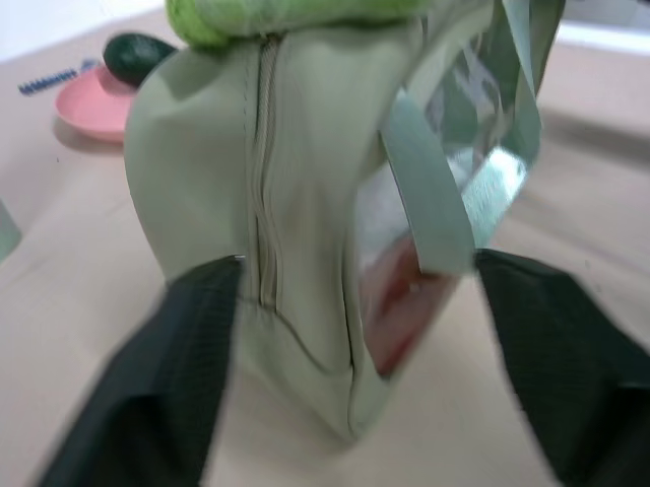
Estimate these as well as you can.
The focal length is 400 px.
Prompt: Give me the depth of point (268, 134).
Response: 11.0 centimeters

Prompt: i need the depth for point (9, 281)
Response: 25.6 centimeters

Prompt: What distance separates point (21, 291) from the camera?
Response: 25.0 centimeters

